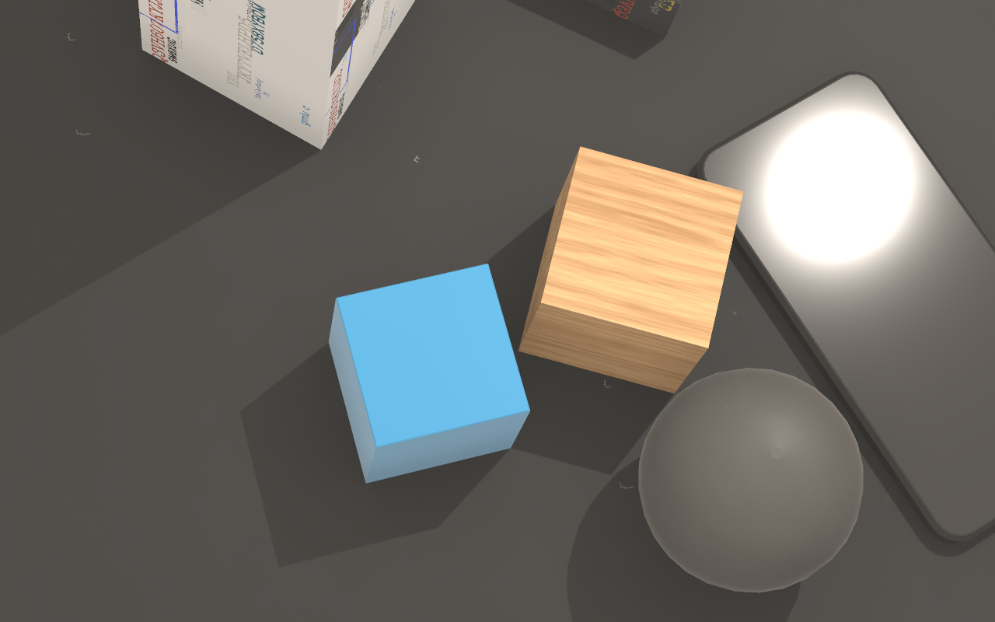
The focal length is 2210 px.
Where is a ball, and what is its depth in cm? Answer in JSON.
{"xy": [751, 480], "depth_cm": 62.5}
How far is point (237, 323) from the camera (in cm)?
68.8
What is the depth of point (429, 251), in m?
0.70
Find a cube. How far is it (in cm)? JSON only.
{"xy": [631, 270], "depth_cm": 65.4}
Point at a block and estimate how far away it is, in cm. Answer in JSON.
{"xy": [427, 372], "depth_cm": 64.2}
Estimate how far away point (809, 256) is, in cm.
70.9
